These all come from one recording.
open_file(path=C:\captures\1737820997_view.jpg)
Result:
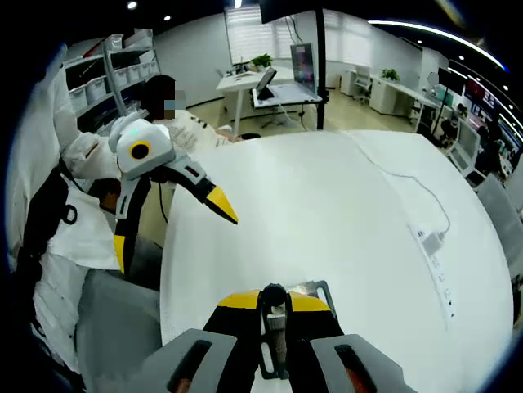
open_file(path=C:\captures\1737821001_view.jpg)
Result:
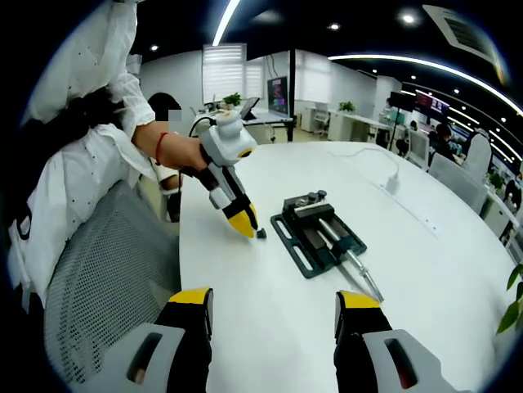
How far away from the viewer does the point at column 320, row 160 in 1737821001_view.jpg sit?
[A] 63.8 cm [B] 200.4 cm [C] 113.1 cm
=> A
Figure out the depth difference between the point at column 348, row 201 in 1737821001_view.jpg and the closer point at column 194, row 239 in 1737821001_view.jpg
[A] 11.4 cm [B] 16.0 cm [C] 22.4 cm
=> A
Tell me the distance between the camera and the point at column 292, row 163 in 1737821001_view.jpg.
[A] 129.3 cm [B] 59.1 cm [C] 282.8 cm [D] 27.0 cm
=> B
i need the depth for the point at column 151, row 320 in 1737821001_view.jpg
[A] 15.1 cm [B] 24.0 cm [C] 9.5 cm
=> A
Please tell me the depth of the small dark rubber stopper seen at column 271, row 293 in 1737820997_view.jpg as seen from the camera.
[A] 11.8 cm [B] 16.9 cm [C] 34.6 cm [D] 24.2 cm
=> A
